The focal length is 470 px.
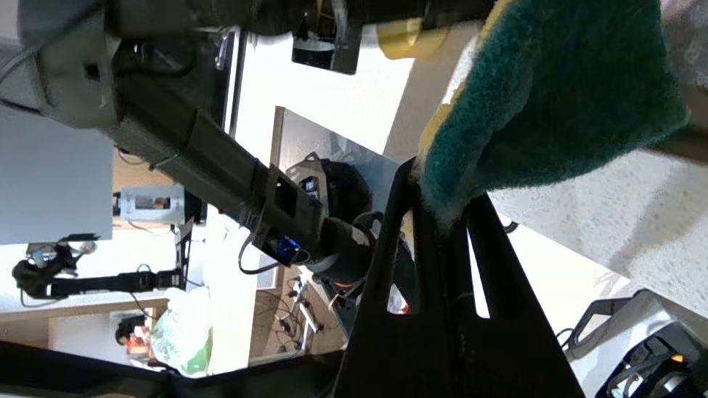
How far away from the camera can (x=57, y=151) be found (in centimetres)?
150.4

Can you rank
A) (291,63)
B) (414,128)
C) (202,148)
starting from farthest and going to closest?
(291,63), (414,128), (202,148)

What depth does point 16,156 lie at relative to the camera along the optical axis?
4.819 ft

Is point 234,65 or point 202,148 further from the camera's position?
point 234,65

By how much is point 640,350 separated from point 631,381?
0.082 metres

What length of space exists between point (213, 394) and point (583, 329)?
1025 millimetres

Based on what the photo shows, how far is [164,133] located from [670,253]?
0.448m

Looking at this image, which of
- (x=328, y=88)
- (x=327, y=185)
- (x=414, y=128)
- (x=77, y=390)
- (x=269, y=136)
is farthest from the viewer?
(x=327, y=185)

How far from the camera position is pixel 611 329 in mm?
1001

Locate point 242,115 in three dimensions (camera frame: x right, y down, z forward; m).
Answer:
(-0.335, -0.254, 1.443)

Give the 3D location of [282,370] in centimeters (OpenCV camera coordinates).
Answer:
(-5.0, 12.1, 33.7)

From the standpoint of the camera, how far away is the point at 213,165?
507 millimetres

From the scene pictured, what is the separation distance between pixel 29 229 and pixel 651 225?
5.579ft

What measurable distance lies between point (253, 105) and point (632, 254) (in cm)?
117.7

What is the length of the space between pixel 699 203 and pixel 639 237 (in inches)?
2.03

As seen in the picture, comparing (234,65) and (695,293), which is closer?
(695,293)

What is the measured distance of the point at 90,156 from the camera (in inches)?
60.64

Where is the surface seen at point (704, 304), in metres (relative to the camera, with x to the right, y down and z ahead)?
(0.245, 0.074, 0.308)

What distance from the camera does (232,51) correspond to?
137.9cm

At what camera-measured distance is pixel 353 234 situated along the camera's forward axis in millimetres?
683

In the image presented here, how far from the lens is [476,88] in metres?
0.098

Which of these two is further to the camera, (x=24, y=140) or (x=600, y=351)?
(x=24, y=140)

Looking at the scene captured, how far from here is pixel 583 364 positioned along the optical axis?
3.435 ft
